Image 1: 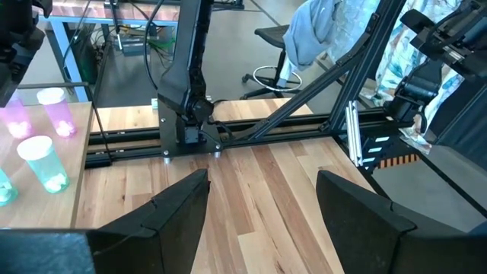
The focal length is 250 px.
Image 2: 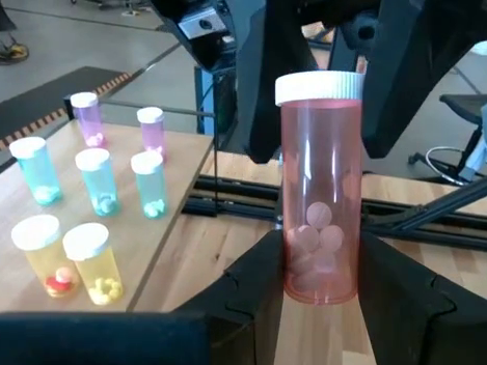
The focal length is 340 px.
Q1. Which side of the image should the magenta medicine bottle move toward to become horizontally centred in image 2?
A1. Left

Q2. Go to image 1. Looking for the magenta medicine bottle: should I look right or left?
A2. Left

